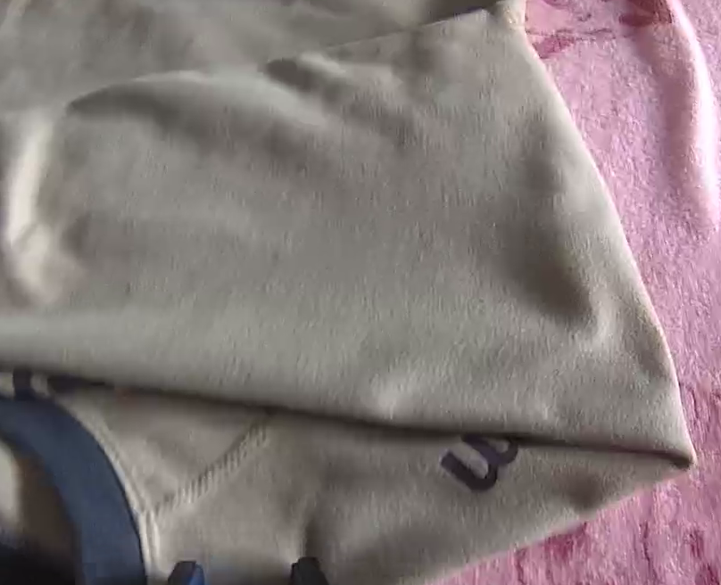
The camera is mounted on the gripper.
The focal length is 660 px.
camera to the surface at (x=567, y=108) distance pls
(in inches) 8.8 in
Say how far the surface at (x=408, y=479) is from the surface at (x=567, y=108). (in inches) 5.6 in
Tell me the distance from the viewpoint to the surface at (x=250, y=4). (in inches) 11.6 in
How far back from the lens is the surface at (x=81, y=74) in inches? 11.5 in
